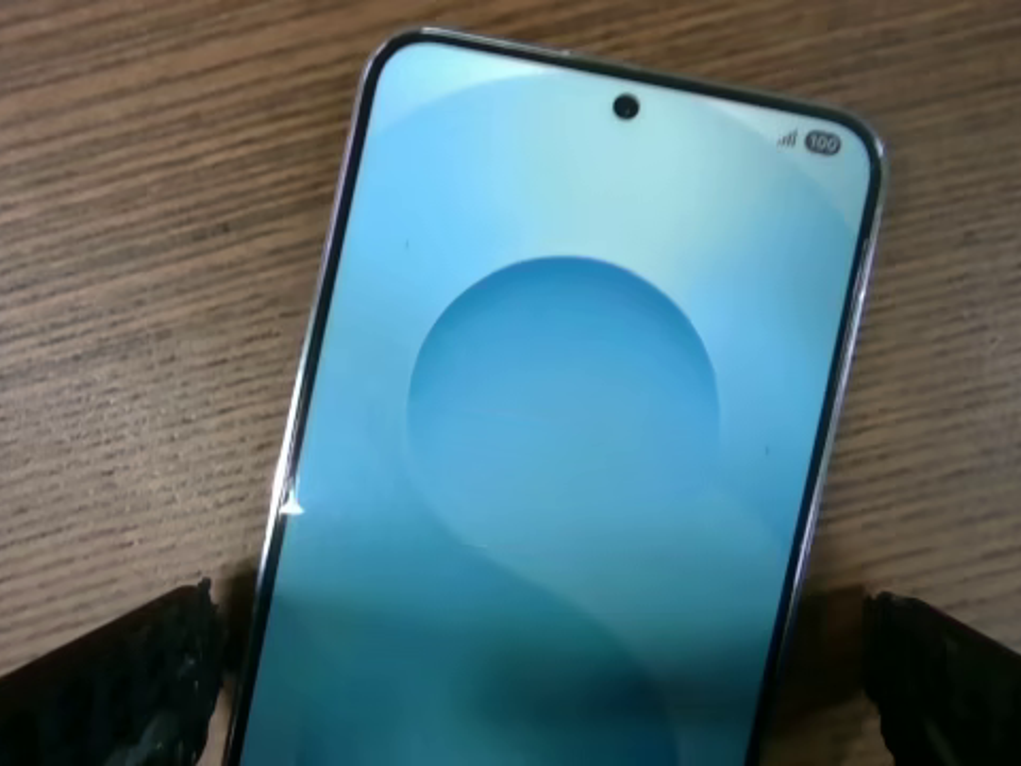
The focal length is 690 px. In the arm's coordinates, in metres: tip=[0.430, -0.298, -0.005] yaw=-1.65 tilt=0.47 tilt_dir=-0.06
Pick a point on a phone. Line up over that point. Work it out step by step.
Phone: at (605, 230)
Where the gripper would land: (549, 630)
Gap right in the image ~ 0.007 m
Gap up in the image ~ 0.054 m
Image right, in the arm's axes = (cos(yaw), sin(yaw)) = (cos(-1.65), sin(-1.65)) = (-0.079, -0.997)
Image up, in the arm's axes = (-sin(yaw), cos(yaw)) = (0.997, -0.079)
Move = gap right * image right + gap up * image up = 0.007 * (-0.079, -0.997) + 0.054 * (0.997, -0.079) = (0.053, -0.011) m
New position = tip + move = (0.430, -0.298) + (0.053, -0.011) = (0.483, -0.309) m
Length of the move = sqrt(0.053**2 + (-0.011)**2) = 0.054 m
Lined up already (within 0.02 m)? 0.054 >= 0.02, so no
